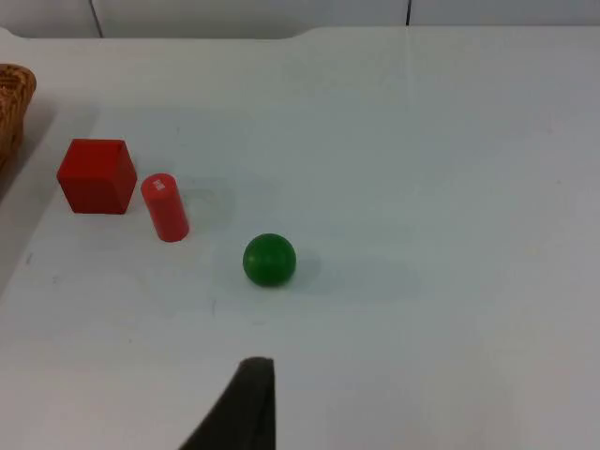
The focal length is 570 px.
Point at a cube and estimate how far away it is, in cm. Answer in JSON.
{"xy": [97, 177], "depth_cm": 49.3}
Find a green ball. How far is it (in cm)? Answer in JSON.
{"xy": [269, 257], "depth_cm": 44.9}
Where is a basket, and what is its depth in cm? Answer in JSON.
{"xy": [17, 80], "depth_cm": 56.0}
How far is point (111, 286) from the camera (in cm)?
47.6
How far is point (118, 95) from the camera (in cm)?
64.5
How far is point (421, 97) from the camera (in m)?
0.628
